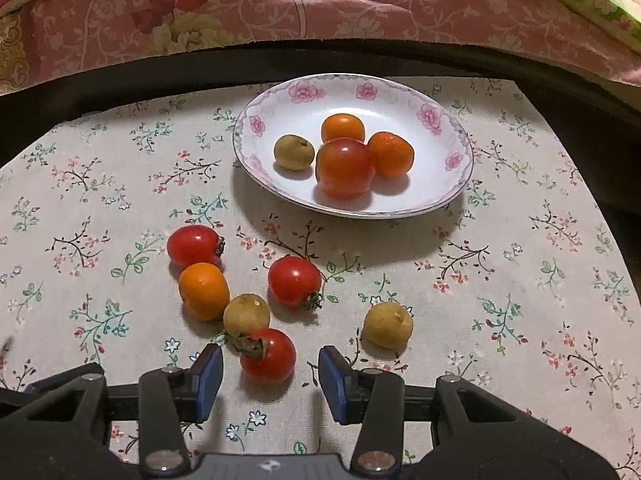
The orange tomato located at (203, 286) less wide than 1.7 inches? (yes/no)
Yes
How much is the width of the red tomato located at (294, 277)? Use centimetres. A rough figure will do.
3 centimetres
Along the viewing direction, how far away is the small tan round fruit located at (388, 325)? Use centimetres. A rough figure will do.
18 centimetres
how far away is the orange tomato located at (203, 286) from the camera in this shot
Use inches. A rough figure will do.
8 inches
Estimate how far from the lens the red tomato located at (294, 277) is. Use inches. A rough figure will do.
8 inches
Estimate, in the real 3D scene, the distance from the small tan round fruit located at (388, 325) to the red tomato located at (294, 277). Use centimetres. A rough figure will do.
6 centimetres
